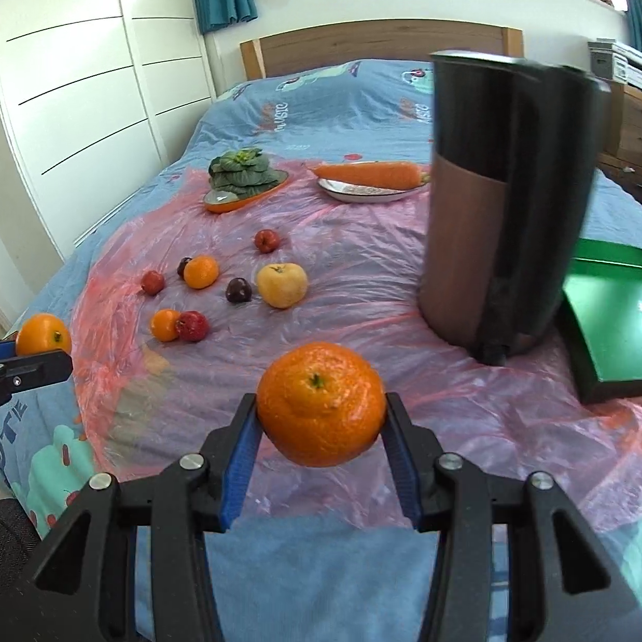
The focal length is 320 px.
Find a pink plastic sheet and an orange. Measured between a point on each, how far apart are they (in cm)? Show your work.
Pink plastic sheet: pixel (152, 399), depth ≈ 26.7 cm
Orange: pixel (322, 404), depth ≈ 9.3 cm
Gap in the image plane ≈ 16.8 cm
Depth gap = 26.7 - 9.3 = 17.4 cm
Total distance = √(gap in the image plane² + depth gap²) = √(16.8² + 17.4²) = 24.2 cm
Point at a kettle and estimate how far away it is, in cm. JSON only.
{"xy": [517, 127], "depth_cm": 12.5}
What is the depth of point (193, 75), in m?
1.350
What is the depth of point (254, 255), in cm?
41.0
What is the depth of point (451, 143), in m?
0.175
